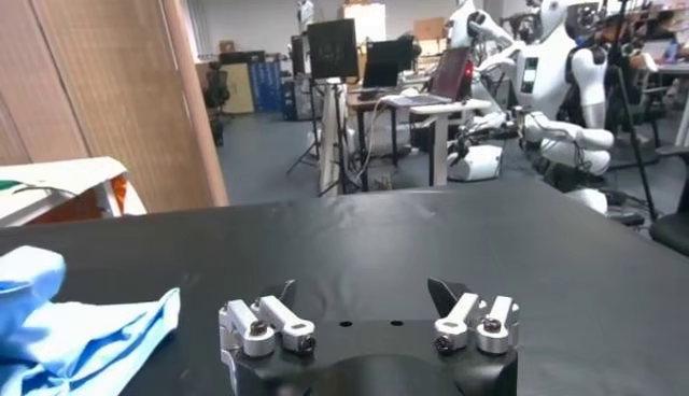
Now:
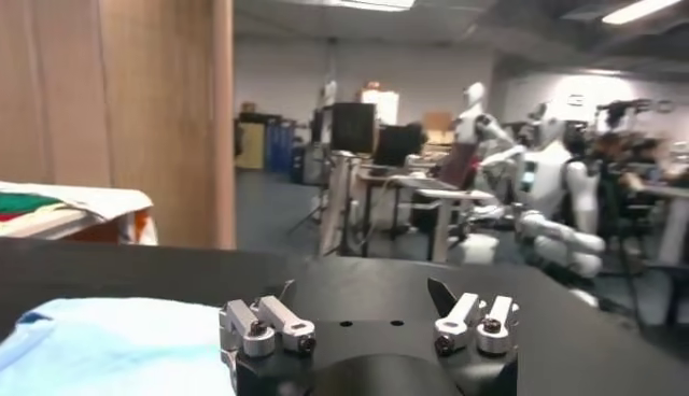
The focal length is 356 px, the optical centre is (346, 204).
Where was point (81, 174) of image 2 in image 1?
[55, 148]
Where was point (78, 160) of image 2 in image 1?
[46, 133]
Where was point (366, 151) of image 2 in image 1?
[352, 74]
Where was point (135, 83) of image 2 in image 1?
[80, 36]
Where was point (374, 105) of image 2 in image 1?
[352, 21]
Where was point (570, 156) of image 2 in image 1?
[575, 44]
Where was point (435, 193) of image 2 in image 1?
[428, 109]
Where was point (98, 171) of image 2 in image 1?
[70, 142]
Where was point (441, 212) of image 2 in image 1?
[437, 129]
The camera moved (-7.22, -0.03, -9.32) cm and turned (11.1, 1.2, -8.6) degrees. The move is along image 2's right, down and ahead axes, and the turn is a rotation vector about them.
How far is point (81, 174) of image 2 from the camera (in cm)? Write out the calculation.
Match in image 1: (55, 148)
Lens distortion: small
Corrected for the turn = (55, 148) rotated by (-11.1, -1.2, 8.6) degrees = (56, 174)
Disparity in x = 56 - 81 = -25 px
Pixels from centre = 56 - 346 = -290 px
Depth = (focal length * move right - pixels from centre * move ahead) / disparity = (356 * (-7.22) - (-290) * (-9.32)) / (-25) = (-2570.32 - 2702.8) / (-25) = -5273.12 / (-25) = 210.9 cm
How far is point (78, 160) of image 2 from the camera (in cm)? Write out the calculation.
Match in image 1: (46, 133)
Lens distortion: small
Corrected for the turn = (46, 133) rotated by (-11.1, -1.2, 8.6) degrees = (52, 158)
Disparity in x = 52 - 78 = -26 px
Pixels from centre = 52 - 346 = -294 px
Depth = (focal length * move right - pixels from centre * move ahead) / disparity = (356 * (-7.22) - (-294) * (-9.32)) / (-26) = (-2570.32 - 2740.08) / (-26) = -5310.4 / (-26) = 204.2 cm
